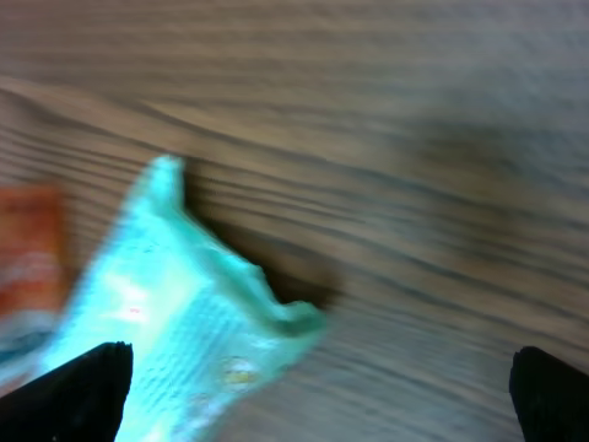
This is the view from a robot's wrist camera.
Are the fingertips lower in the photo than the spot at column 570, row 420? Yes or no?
No
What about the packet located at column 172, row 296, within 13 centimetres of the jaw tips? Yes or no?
Yes
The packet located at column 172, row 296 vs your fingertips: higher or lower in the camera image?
Higher
